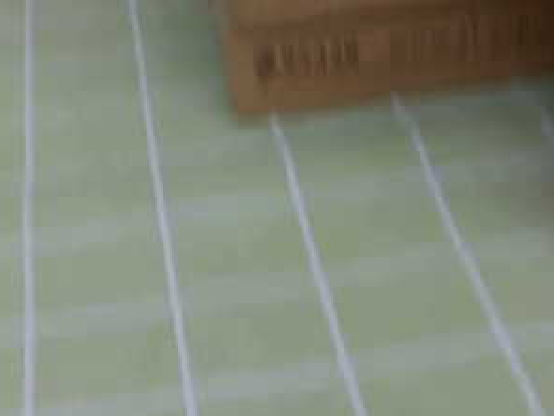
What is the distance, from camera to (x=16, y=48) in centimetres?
51.3

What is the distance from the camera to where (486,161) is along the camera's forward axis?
1.398ft

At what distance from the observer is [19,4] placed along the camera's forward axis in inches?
21.40

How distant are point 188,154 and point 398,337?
0.13m

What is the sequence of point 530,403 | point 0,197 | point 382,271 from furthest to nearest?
point 0,197 > point 382,271 > point 530,403

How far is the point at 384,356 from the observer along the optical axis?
354 millimetres

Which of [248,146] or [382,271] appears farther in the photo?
[248,146]

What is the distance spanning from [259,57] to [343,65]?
0.03 m

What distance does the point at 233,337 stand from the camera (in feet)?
1.19

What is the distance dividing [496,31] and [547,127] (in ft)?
0.14

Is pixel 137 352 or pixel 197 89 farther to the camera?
pixel 197 89

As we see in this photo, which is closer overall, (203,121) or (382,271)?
(382,271)

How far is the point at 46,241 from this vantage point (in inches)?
16.01

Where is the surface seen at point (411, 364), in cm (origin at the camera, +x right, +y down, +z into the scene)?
(4.1, 4.8, 35.0)

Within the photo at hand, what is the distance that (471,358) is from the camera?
1.151 feet

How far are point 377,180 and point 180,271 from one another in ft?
0.27

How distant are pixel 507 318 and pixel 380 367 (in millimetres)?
45

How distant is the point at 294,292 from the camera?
1.240 ft

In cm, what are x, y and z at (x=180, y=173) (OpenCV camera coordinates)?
(-3.7, -1.3, 43.3)

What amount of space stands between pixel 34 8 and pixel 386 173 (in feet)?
0.69

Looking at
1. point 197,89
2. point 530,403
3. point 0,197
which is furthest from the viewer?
point 197,89

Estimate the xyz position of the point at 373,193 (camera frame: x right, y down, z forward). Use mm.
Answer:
(35, -5, 416)

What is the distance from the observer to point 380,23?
0.43m
